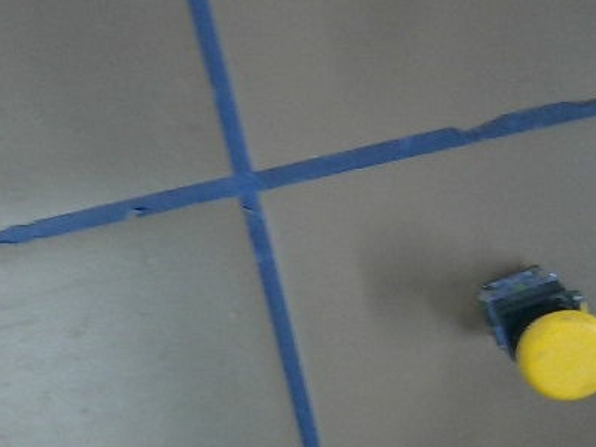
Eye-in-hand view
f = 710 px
> What distance is there between the surface at (164,291) and the surface at (172,111) (centimeters)? A rough figure will do. Tell me briefly.
My estimate is 9 cm.
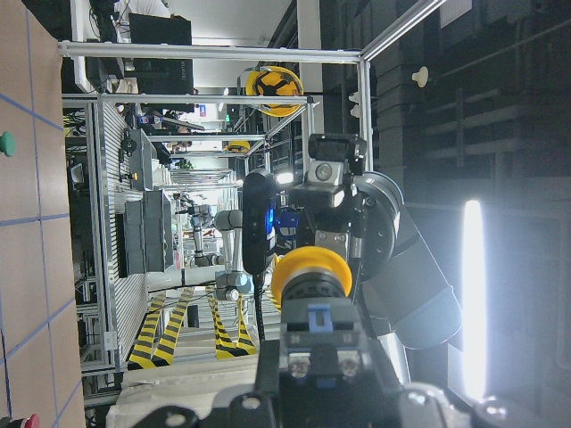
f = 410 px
> What distance is there between the surface at (79,77) and the surface at (283,243) (centimeters)? A rough figure will do. Tell me briefly.
My estimate is 175 cm.
